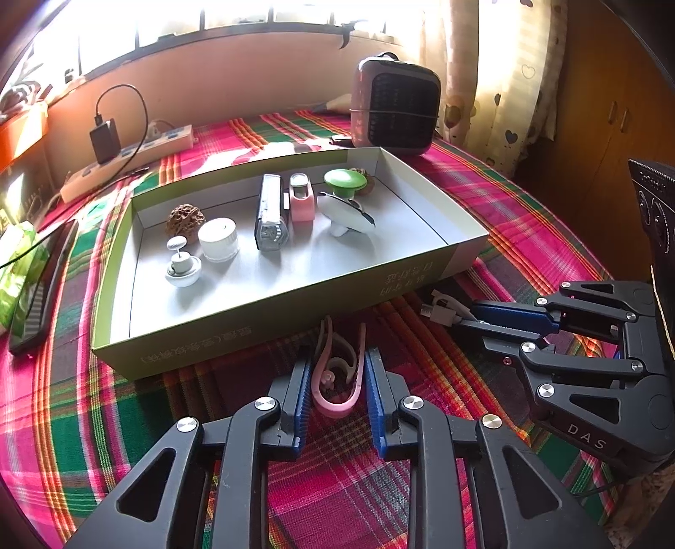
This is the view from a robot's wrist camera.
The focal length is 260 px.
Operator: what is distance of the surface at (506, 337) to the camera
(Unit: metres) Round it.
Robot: 0.11 meters
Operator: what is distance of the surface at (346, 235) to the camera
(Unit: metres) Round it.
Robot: 0.19 meters
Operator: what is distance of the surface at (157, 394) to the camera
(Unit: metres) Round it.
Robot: 0.10 meters
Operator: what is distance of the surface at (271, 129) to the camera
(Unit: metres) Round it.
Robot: 0.37 meters
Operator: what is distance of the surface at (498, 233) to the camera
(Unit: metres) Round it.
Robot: 0.22 meters
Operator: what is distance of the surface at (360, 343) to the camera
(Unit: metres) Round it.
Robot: 0.12 meters
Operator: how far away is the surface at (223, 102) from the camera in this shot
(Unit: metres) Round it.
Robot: 0.40 meters
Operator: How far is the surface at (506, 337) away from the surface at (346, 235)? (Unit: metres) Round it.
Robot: 0.13 meters
